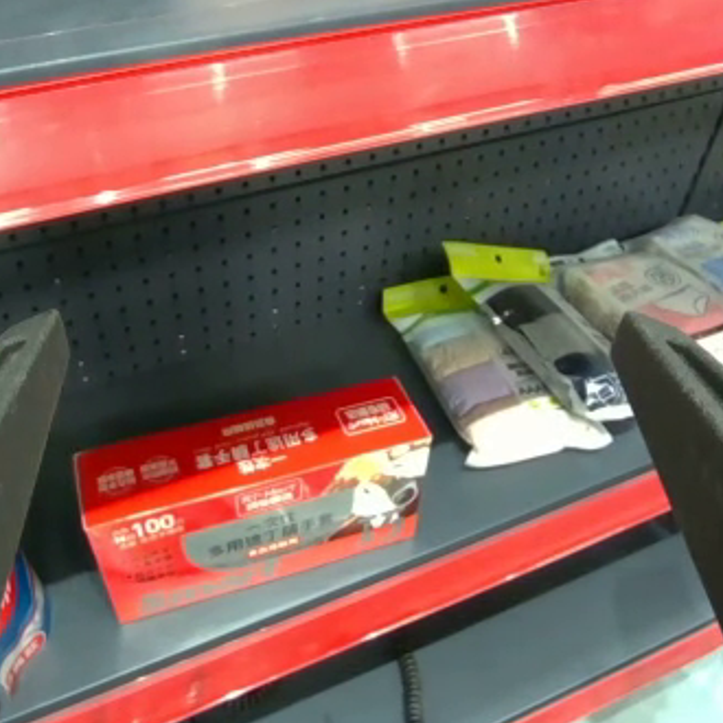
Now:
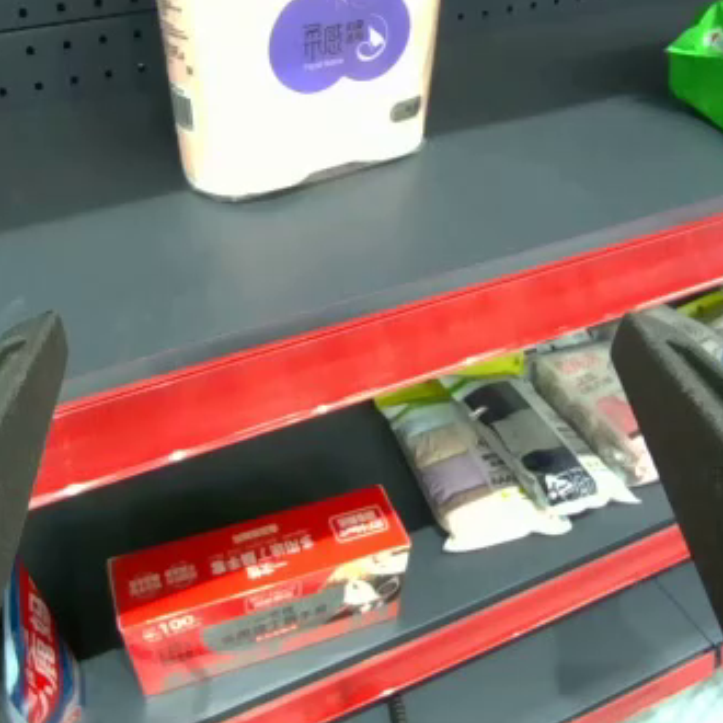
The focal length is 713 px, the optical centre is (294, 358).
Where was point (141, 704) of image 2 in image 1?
[114, 629]
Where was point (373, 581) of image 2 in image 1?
[387, 485]
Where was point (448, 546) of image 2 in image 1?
[471, 461]
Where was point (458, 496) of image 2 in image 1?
[482, 406]
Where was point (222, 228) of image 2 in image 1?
out of view
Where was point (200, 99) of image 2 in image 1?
out of view
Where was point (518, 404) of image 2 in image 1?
[547, 307]
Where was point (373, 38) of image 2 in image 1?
out of view
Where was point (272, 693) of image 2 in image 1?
[268, 620]
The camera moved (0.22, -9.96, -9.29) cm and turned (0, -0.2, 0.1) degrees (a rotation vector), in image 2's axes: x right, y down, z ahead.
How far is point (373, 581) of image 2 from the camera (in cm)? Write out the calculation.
Match in image 1: (387, 485)
Lens distortion: small
Corrected for the turn = (387, 485) rotated by (0, 0.2, -0.1) degrees = (390, 485)
Shift in y = 485 − 581 = -96 px
Pixels from centre = 485 − 358 = 127 px
Depth = (focal length × move down − pixels from centre × move ahead) / shift = (713 × (-9.96) − 127 × (-9.29)) / (-96) = (-7101.48 − (-1179.83)) / (-96) = -5921.65 / (-96) = 61.7 cm
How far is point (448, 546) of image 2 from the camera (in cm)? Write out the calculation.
Match in image 1: (471, 461)
Lens distortion: small
Corrected for the turn = (471, 461) rotated by (0, 0.2, -0.1) degrees = (474, 461)
Shift in y = 461 − 546 = -85 px
Pixels from centre = 461 − 358 = 103 px
Depth = (focal length × move down − pixels from centre × move ahead) / shift = (713 × (-9.96) − 103 × (-9.29)) / (-85) = (-7101.48 − (-956.87)) / (-85) = -6144.61 / (-85) = 72.3 cm
